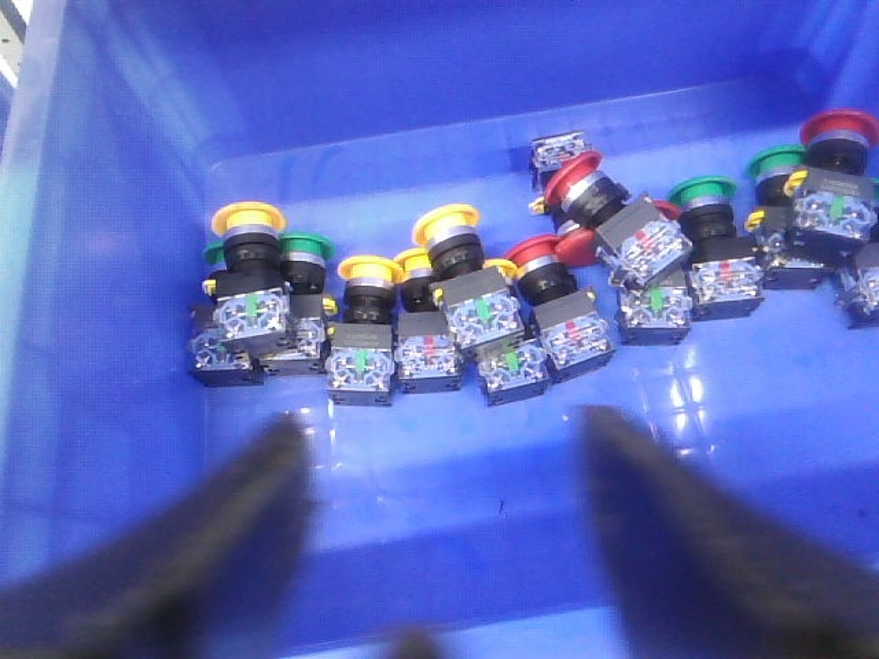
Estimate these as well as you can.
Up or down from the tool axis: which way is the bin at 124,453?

Down.

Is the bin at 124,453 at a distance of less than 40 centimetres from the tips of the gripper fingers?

Yes.

